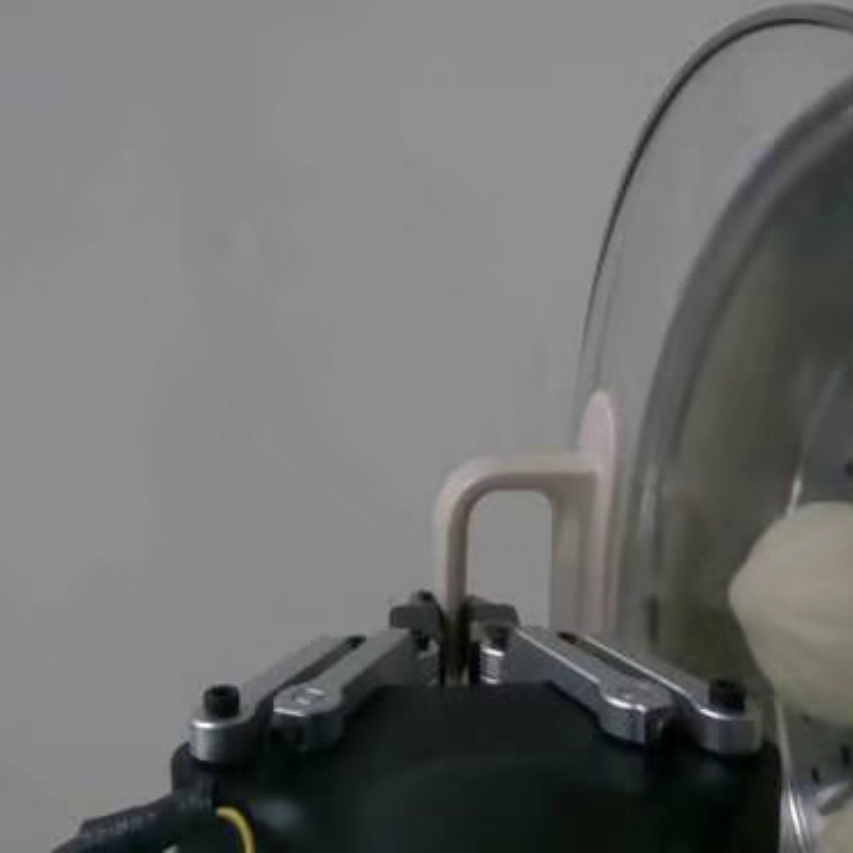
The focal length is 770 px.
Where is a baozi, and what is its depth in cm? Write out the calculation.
Location: (833, 587)
Edge pixels: (832, 504), (832, 722)
Size in pixels = 722 - 504 = 218 px
True size ≈ 7.5 cm
Depth = focal length * true size / size in pixels = 770 * 7.5 / 218 = 26.5 cm
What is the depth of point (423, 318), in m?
0.52
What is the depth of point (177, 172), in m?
0.51
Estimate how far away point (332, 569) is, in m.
0.53
